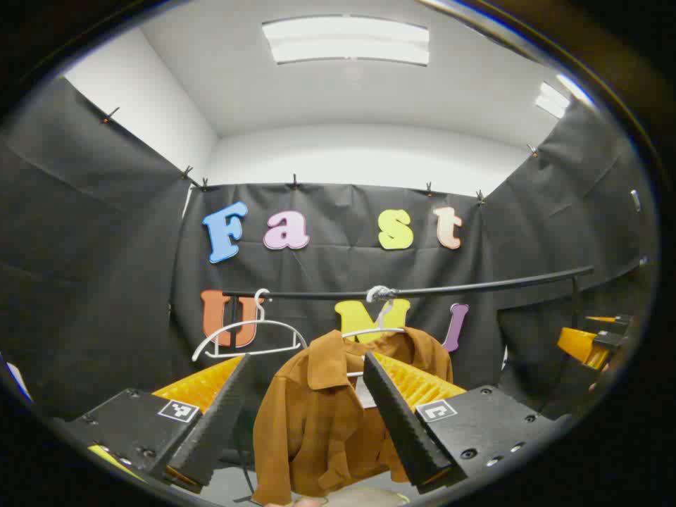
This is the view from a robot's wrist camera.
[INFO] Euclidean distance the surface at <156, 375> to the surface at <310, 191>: 1.292 m
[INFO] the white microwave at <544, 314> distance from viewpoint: not found
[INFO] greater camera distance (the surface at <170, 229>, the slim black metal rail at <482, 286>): the surface at <170, 229>
